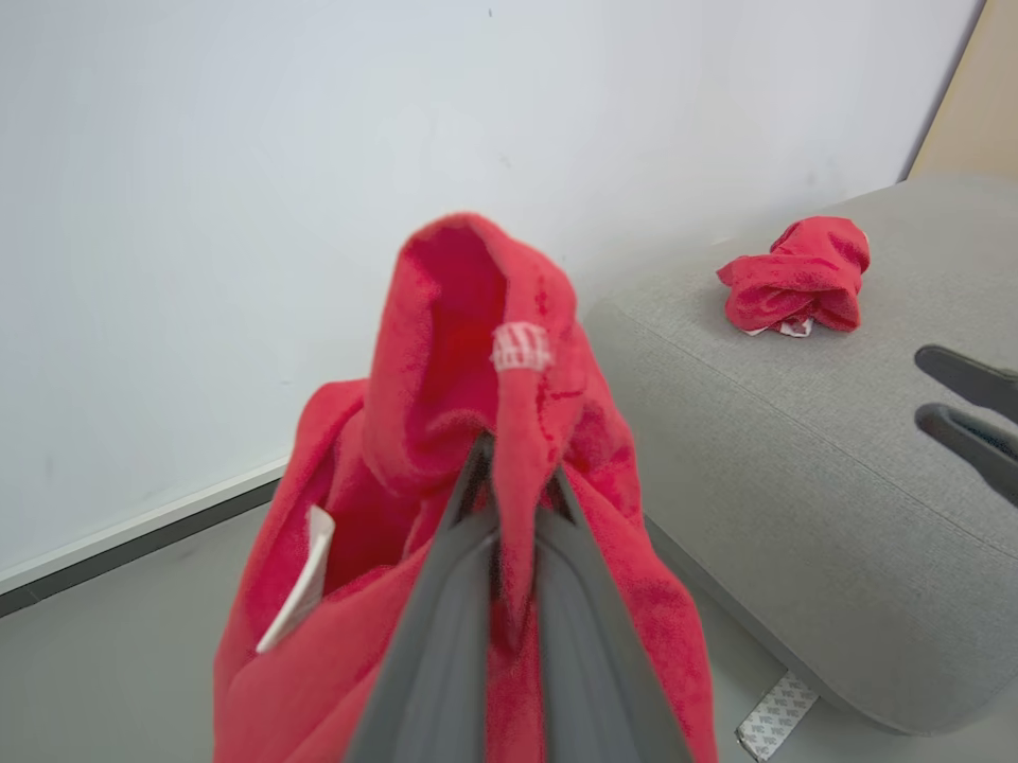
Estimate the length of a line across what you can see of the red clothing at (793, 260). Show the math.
Real span ≈ 10.0 cm
Opposite edges: (793, 224), (793, 322)
Span in the image = 322 − 224 = 98 px
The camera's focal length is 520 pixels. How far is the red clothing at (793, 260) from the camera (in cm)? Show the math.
Distance from the camera = focal length × real span ÷ span in the image = 520 × 10.0 ÷ 98 = 53.1 cm
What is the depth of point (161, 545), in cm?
72.6
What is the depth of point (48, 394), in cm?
54.8
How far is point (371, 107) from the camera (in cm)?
57.6
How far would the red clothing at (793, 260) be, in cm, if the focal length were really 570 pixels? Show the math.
Distance from the camera = focal length × real span ÷ span in the image = 570 × 10.0 ÷ 98 = 58.2 cm
